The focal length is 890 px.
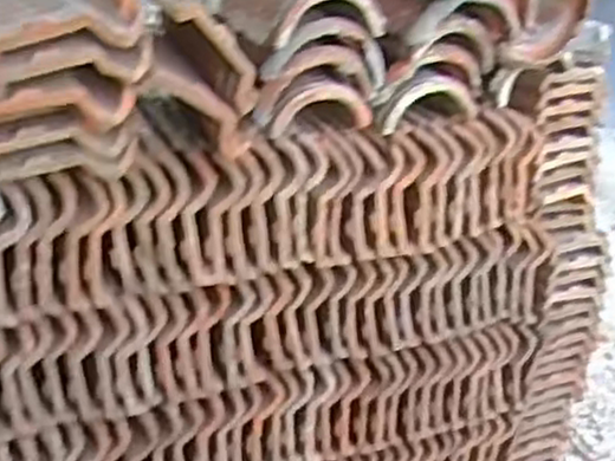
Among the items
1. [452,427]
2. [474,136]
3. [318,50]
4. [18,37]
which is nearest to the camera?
[18,37]

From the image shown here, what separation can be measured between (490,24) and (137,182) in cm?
66.0

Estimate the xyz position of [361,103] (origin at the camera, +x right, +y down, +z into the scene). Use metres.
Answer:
(0.089, -0.211, 1.479)

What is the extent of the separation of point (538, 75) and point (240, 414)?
2.752ft

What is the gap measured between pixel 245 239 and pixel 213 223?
0.073m

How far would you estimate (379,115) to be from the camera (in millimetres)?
1523

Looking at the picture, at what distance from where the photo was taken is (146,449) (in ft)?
5.161

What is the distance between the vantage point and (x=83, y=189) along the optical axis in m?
1.314

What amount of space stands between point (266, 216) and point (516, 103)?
0.548 meters

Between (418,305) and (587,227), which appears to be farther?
(587,227)

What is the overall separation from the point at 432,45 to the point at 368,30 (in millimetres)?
136

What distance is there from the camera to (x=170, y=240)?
139.8cm

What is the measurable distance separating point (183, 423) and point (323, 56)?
2.259 ft

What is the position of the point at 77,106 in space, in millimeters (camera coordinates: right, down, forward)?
(-308, -166, 1188)

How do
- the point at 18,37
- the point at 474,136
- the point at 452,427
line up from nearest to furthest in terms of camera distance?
the point at 18,37, the point at 474,136, the point at 452,427

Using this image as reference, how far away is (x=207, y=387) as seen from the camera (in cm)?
156.2

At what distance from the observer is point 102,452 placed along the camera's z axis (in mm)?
1544

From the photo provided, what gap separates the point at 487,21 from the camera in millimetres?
1520

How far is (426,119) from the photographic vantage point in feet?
5.274

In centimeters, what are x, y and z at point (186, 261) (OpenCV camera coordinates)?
(-19.5, 5.0, 142.9)

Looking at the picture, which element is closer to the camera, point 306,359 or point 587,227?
point 306,359

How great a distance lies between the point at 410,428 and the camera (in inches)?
72.91
